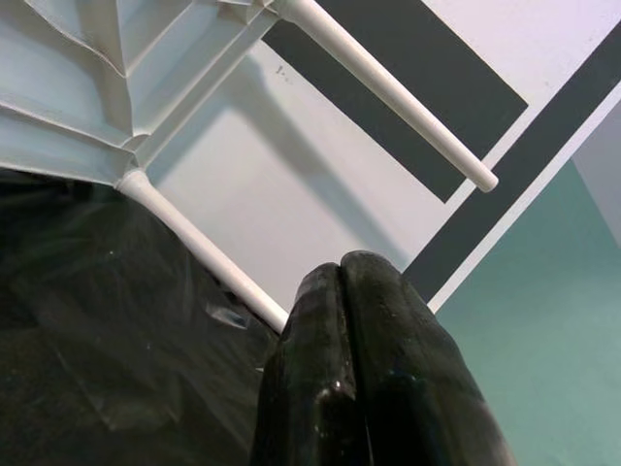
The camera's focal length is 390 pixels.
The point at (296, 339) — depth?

Around 2.5 inches.

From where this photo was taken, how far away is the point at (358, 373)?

Around 2.4 inches.

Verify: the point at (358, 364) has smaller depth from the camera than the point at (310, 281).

Yes.

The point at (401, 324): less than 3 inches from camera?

Yes.

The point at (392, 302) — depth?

Around 2.7 inches.

